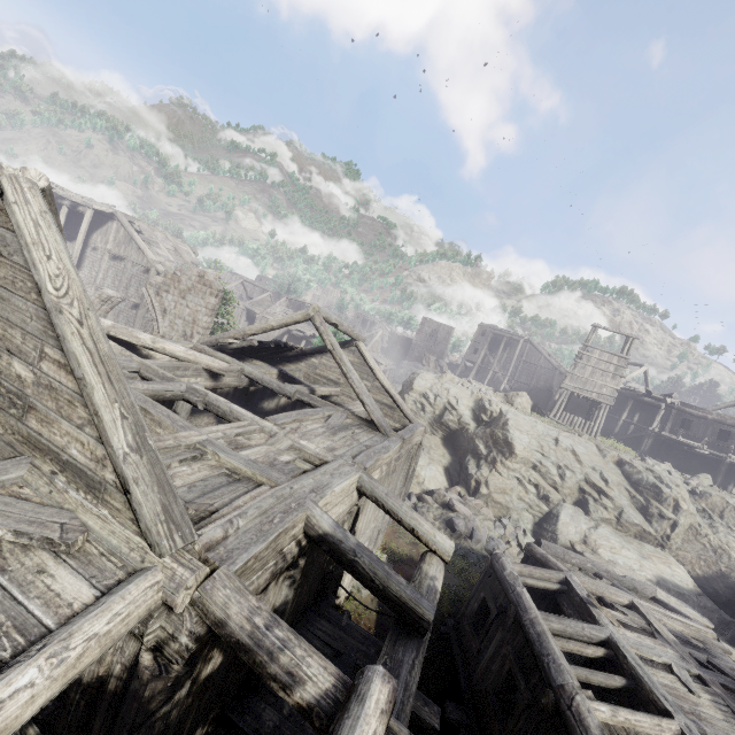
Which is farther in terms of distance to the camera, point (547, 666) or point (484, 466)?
point (484, 466)

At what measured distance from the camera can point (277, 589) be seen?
556 centimetres

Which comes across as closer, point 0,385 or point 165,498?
point 165,498

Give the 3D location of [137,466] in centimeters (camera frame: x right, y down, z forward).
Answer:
(-246, 106, 392)

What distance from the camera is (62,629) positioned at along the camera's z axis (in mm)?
2938

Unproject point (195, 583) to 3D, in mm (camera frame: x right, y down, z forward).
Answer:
(-1738, 2192, 3721)

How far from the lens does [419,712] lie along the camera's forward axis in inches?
261

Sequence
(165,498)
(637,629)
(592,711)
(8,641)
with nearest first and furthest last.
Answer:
(8,641)
(165,498)
(592,711)
(637,629)

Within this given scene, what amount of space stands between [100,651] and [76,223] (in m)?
37.6

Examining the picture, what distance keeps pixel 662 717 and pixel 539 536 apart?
1371 centimetres

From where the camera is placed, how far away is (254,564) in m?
4.42

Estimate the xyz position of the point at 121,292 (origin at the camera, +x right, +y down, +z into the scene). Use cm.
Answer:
(-1941, -593, 2895)

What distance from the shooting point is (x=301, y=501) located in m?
5.88

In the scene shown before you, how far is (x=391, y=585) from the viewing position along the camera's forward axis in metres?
5.34

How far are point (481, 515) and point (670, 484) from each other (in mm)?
11398

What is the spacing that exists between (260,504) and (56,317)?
11.3 ft

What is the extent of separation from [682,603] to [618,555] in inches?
116

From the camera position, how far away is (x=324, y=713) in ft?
10.6

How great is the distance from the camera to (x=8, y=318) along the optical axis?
15.2 feet

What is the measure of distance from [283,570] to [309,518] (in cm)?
79

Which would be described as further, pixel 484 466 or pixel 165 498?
pixel 484 466

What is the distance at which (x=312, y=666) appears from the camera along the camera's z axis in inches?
135

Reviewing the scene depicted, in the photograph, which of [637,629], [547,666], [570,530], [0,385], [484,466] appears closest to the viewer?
[0,385]
